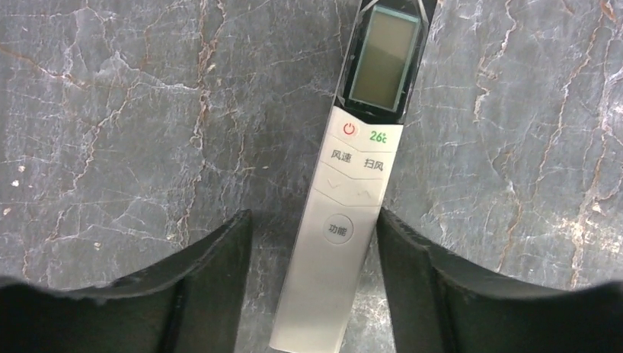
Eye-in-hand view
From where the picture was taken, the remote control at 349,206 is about 13cm away.
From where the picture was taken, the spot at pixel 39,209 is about 15cm away.
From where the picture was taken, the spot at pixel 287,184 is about 15cm away.
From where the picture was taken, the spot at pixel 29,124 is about 15cm away.
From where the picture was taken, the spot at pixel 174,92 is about 15cm away.
